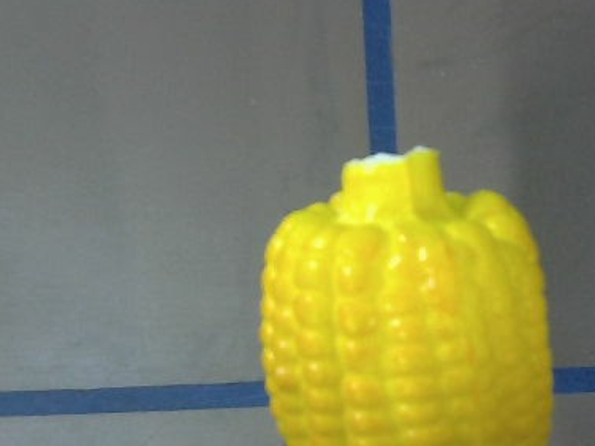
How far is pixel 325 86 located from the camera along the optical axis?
0.839 ft

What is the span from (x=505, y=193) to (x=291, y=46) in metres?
0.091

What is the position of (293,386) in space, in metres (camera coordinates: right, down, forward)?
(-0.001, 0.029, 0.129)

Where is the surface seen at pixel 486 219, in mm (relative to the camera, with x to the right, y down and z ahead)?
(34, -1, 130)

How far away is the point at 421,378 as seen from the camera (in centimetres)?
11.8

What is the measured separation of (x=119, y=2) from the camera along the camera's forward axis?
0.259m

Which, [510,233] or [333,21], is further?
[333,21]

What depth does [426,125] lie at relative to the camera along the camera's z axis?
254 mm

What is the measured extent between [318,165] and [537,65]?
8.3cm

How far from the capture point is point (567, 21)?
24.5cm

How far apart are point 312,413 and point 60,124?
17.8cm

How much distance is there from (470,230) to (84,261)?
0.182 metres

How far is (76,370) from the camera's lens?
0.278m

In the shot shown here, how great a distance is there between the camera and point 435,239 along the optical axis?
0.122 meters

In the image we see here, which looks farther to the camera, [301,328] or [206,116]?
[206,116]

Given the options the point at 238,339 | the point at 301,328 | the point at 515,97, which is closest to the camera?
the point at 301,328

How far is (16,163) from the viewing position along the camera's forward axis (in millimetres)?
270

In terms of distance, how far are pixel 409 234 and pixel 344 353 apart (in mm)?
23

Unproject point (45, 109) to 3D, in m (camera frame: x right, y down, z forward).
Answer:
(-0.089, -0.040, 0.266)

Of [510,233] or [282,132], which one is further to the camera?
[282,132]

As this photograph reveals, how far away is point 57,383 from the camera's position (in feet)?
0.915

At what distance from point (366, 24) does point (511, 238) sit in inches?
5.61

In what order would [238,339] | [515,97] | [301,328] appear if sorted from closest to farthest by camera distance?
1. [301,328]
2. [515,97]
3. [238,339]
